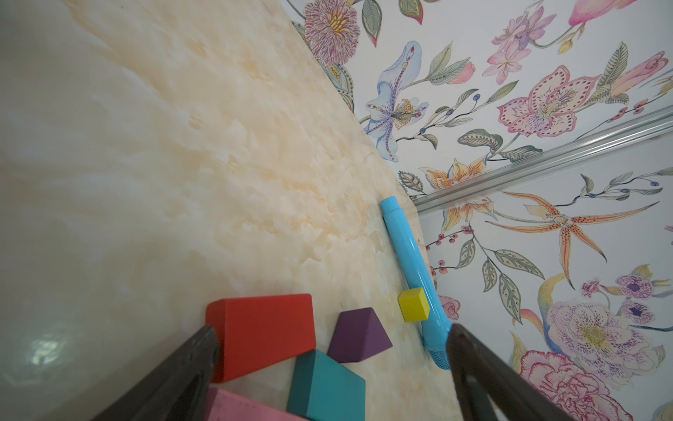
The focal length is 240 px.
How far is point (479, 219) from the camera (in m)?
0.584
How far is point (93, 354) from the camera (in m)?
0.076
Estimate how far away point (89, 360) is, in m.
0.075
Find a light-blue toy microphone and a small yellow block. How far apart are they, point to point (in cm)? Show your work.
Light-blue toy microphone: at (438, 325), depth ≈ 31.8 cm
Small yellow block: at (412, 300), depth ≈ 30.2 cm
Gap in the image plane ≈ 5.5 cm
Depth gap = 31.8 - 30.2 = 1.6 cm
Total distance = √(gap in the image plane² + depth gap²) = √(5.5² + 1.6²) = 5.7 cm
